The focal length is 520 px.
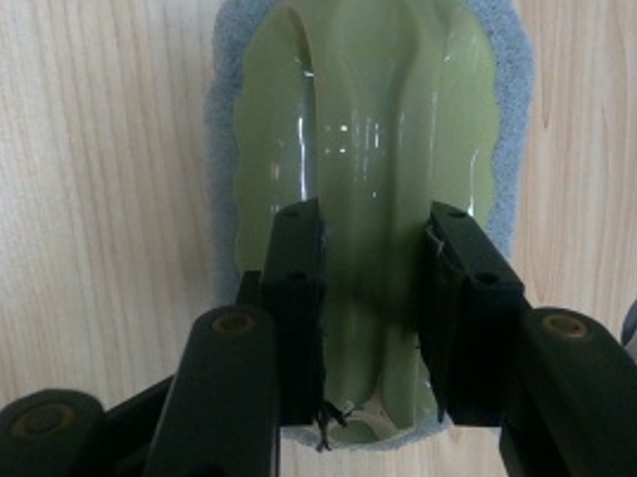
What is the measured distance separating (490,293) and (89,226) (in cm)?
14.6

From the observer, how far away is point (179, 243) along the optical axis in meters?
0.19

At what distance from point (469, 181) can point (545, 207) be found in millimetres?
196

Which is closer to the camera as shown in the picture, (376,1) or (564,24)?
(376,1)

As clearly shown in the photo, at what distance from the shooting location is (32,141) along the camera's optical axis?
164 millimetres

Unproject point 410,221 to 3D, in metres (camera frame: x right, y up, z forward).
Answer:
(0.017, 0.003, 0.095)

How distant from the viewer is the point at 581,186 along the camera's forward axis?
0.29 meters

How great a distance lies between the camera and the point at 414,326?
0.323 ft

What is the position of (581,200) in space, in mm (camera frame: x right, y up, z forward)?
(152, 22, 297)

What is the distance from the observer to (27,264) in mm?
171

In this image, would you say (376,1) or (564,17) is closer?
(376,1)

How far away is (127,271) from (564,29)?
0.800 feet

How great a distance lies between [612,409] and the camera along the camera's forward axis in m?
0.06

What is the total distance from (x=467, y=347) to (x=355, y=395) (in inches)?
1.23

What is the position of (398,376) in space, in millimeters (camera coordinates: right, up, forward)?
(15, -26, 100)

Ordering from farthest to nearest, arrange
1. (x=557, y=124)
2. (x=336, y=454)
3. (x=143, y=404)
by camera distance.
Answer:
(x=557, y=124)
(x=336, y=454)
(x=143, y=404)

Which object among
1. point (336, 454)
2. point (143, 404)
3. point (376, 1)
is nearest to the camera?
point (143, 404)

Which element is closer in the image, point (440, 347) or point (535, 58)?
point (440, 347)

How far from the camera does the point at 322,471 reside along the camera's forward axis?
9.77 inches

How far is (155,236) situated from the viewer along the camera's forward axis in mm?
189

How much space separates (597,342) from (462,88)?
5.7 centimetres

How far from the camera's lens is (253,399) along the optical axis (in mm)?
58

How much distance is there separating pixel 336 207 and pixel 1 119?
12.5cm
